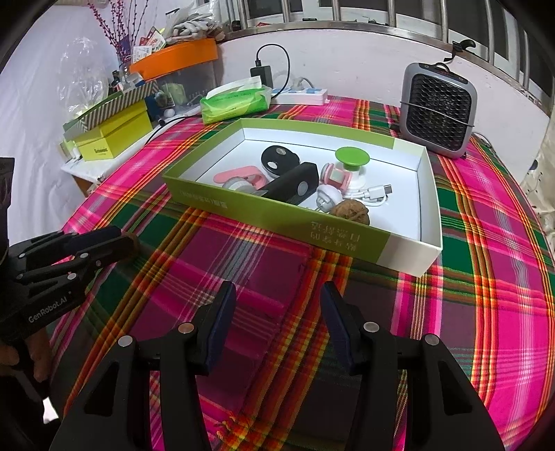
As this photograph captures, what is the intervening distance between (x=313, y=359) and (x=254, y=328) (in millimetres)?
41

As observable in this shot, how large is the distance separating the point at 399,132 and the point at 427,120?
75mm

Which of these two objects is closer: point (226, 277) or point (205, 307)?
point (205, 307)

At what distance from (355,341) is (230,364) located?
0.252 feet

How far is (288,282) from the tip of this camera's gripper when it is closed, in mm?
13

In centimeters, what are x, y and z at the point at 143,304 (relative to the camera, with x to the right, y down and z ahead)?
(-10.3, 5.6, 13.6)

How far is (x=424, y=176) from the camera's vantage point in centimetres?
17.1

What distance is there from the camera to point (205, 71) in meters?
0.485

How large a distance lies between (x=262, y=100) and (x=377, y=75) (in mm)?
316

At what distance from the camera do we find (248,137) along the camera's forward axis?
281 millimetres

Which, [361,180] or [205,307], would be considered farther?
[361,180]

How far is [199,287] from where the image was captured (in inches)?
5.65

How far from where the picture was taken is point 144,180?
0.852ft

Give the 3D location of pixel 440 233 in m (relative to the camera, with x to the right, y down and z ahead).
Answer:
(0.105, 0.000, 0.107)

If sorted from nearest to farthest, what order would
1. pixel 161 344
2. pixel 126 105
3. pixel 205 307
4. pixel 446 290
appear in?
pixel 161 344, pixel 205 307, pixel 446 290, pixel 126 105

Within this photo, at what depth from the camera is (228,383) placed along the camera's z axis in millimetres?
98

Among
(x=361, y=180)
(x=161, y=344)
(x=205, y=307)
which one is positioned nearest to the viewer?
(x=161, y=344)

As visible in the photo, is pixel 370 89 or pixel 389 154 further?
pixel 370 89

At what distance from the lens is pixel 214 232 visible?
177 mm

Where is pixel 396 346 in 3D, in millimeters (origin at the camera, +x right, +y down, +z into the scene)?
(44, 42, 61)

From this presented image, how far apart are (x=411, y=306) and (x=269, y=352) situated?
0.316ft

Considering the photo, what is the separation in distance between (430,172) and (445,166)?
0.412 ft

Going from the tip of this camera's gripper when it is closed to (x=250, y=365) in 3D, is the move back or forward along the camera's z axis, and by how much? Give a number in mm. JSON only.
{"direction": "back", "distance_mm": 23}

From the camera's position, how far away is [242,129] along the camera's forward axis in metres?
0.274

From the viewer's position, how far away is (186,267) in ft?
0.512

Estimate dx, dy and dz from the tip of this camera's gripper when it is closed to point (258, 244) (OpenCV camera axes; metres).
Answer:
(-0.015, -0.028, 0.035)

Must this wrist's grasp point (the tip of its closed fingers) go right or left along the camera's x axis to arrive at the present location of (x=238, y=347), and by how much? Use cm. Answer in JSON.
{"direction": "left", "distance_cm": 2.4}
